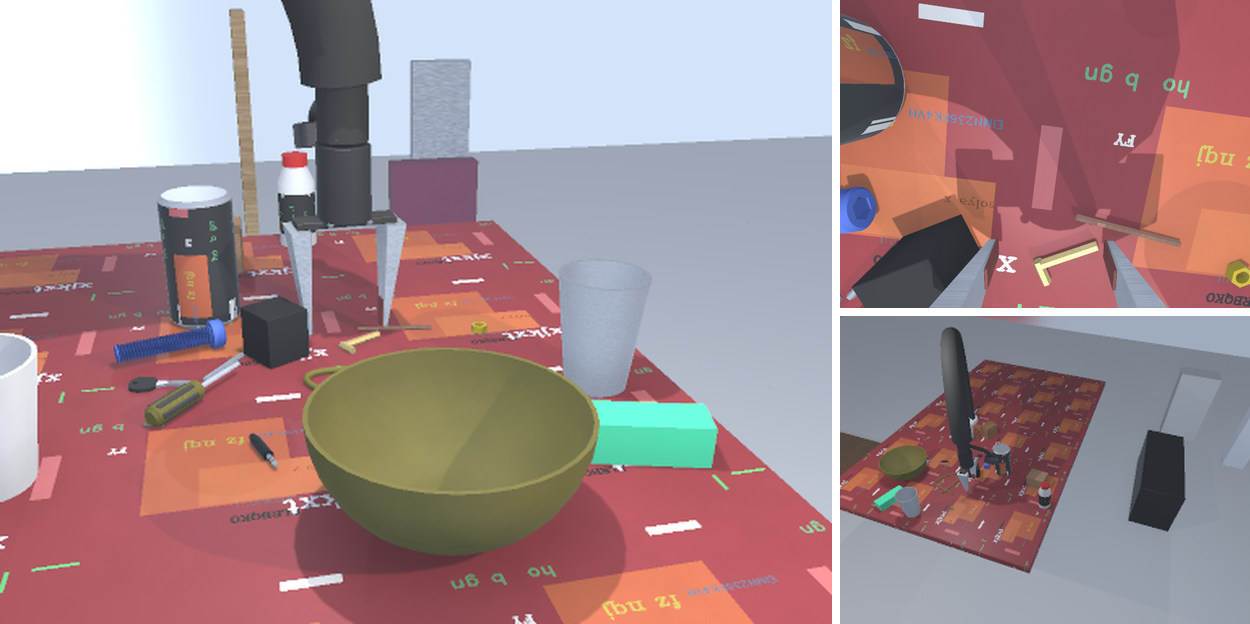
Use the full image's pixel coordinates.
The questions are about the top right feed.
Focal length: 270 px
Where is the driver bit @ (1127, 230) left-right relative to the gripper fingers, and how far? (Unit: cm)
5 centimeters right
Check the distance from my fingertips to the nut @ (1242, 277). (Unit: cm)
13 centimeters
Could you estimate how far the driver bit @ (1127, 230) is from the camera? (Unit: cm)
17 centimeters
